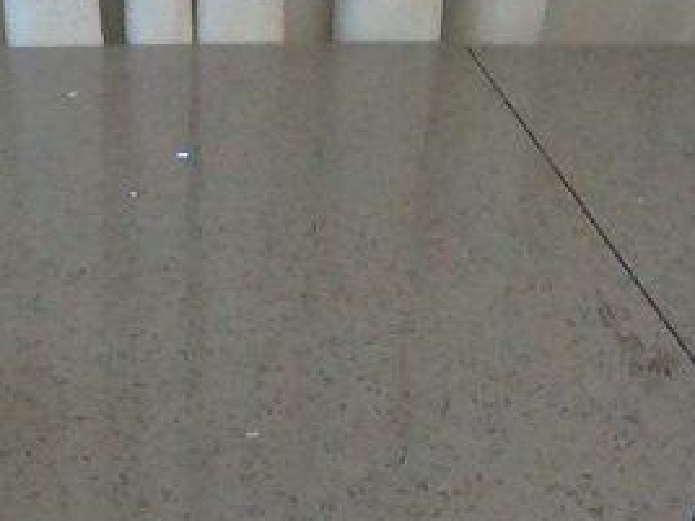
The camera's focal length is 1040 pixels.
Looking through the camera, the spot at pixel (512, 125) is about 0.619 m away.
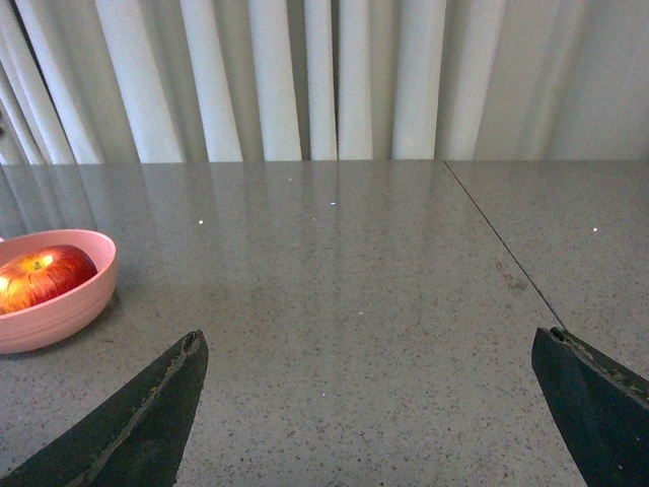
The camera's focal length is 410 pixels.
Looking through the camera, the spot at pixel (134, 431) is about 0.068 m away.
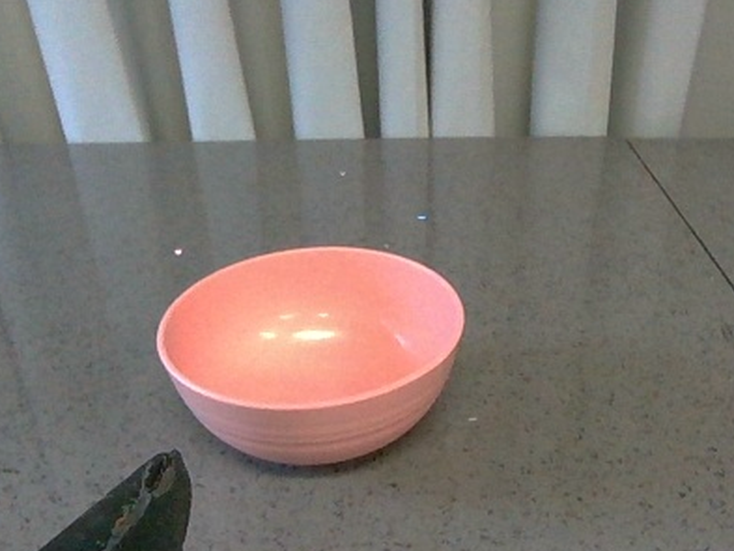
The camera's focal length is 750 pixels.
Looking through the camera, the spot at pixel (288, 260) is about 0.392 m away.
